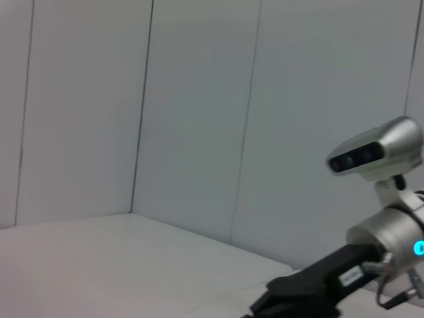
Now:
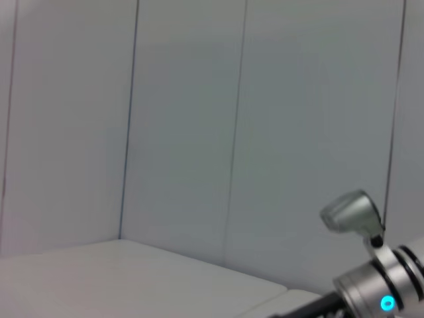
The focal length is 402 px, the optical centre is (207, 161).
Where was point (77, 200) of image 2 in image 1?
[91, 174]
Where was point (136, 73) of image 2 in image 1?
[153, 51]
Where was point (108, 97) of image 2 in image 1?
[125, 74]
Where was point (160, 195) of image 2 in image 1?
[171, 173]
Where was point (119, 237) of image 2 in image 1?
[130, 211]
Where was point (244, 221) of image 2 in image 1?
[253, 202]
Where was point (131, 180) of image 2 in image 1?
[144, 157]
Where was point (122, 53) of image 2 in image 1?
[140, 31]
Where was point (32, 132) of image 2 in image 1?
[50, 106]
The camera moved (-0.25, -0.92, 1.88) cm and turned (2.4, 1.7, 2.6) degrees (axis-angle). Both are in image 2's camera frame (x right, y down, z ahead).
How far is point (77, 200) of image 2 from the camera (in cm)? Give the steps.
Same point in image 1: (91, 174)
Lens distortion: small
Without the rotation = (91, 174) rotated by (-2.4, -1.7, -2.6) degrees = (79, 197)
Parallax in y = 197 - 200 = -3 px, too small to triangulate
Estimated depth ~ 115.5 cm
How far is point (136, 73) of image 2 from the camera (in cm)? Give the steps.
Same point in image 1: (153, 51)
Lens distortion: small
Without the rotation = (153, 51) rotated by (-2.4, -1.7, -2.6) degrees = (137, 71)
Parallax in y = 71 - 73 = -2 px, too small to triangulate
Estimated depth ~ 128.6 cm
